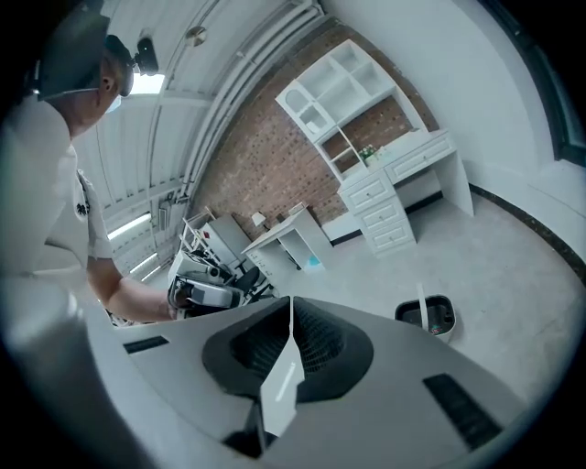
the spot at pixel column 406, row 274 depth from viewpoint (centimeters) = 84.4
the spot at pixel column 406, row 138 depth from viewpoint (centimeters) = 96.2
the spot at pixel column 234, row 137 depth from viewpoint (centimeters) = 183.1
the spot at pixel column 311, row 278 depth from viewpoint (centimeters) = 166.2
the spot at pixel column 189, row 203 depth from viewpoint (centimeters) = 306.1
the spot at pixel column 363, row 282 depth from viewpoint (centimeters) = 108.4
